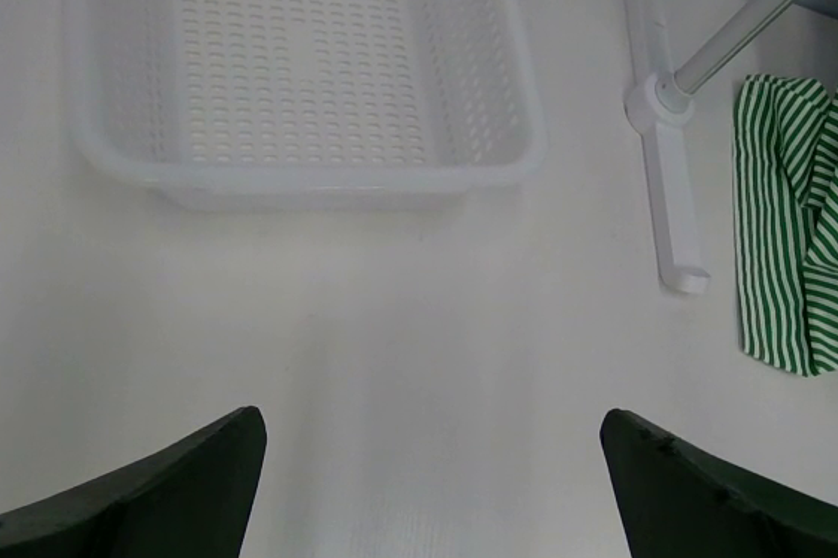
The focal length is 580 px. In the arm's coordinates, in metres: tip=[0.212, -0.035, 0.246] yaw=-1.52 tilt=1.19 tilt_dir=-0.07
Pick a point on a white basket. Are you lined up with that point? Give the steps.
White basket: pixel (225, 96)
Going straight down, the gripper lands at: (335, 484)
Offset right in the picture ≈ -0.097 m
Offset up in the picture ≈ 0.268 m
Picture right, in the arm's axes = (cos(yaw), sin(yaw)) = (cos(-1.52), sin(-1.52)) = (0.051, -0.999)
Picture up, in the arm's axes = (-sin(yaw), cos(yaw)) = (0.999, 0.051)
Move = offset right × picture right + offset up × picture up = -0.097 × (0.051, -0.999) + 0.268 × (0.999, 0.051) = (0.263, 0.111) m
Goal = tip + move = (0.212, -0.035) + (0.263, 0.111) = (0.475, 0.076) m
Distance to move = √(0.263² + 0.111²) = 0.285 m
Lined up (within 0.02 m)? 0.285 ≥ 0.02, so no
